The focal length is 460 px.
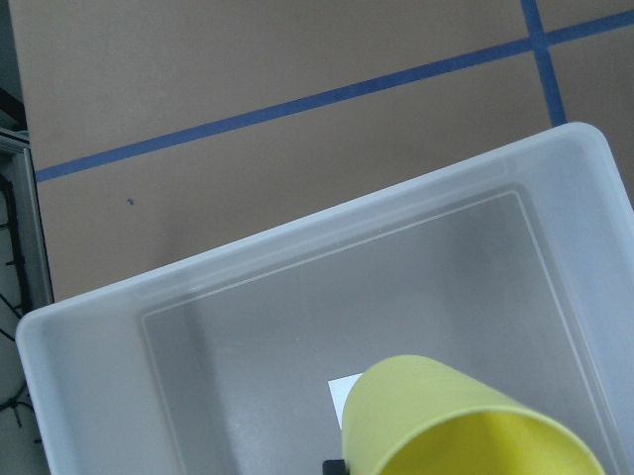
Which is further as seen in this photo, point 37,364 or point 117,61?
point 117,61

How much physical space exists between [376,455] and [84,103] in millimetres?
359

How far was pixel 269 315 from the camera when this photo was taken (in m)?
0.340

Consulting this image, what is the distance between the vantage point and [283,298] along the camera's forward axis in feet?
1.111

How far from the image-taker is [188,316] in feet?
1.146

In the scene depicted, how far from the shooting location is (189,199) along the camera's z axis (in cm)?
35.5

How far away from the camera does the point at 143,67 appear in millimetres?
366

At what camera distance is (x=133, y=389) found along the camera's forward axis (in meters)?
0.331

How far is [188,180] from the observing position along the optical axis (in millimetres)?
356

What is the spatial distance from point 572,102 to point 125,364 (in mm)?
363

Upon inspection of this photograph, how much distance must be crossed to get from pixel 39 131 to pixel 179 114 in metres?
0.123

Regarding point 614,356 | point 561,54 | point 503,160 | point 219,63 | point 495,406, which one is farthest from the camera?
point 219,63

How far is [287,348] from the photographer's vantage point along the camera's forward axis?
33.6cm

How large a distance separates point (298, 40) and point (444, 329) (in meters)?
0.238

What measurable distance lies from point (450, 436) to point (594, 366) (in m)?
0.162

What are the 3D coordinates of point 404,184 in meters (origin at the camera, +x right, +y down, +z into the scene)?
(0.043, -0.028, 0.229)

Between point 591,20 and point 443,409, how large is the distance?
30.8 cm

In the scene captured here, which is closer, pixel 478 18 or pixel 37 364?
pixel 37 364

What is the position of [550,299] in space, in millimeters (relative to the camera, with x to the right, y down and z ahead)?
(157, 40, 310)

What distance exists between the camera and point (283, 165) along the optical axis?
344 millimetres

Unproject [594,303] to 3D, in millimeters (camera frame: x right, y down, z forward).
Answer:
(176, 40, 292)

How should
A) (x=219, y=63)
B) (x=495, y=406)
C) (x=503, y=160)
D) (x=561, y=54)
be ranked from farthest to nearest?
(x=219, y=63) → (x=561, y=54) → (x=503, y=160) → (x=495, y=406)

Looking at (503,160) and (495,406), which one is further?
(503,160)
